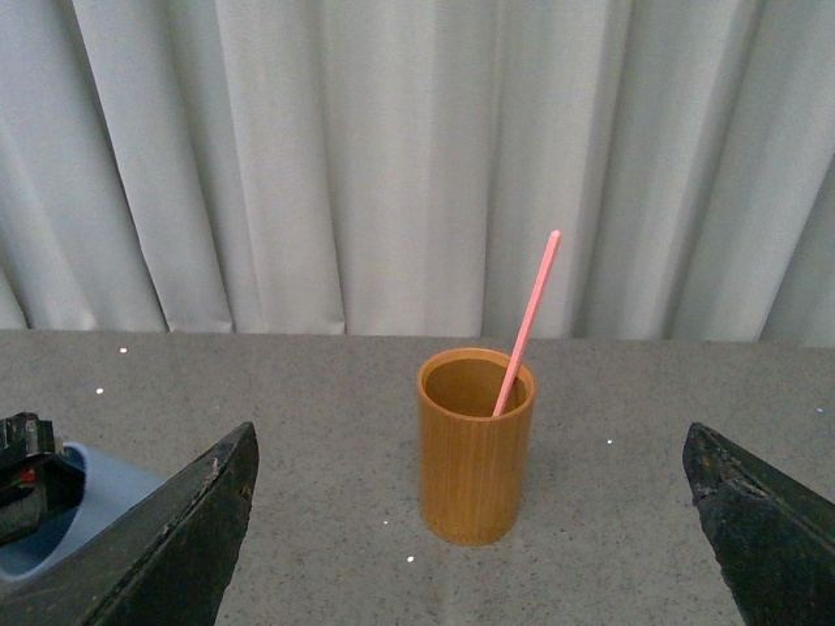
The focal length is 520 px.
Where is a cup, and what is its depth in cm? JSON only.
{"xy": [474, 450], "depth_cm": 34.3}
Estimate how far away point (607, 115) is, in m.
0.54
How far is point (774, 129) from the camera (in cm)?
54.5
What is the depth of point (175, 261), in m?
0.60
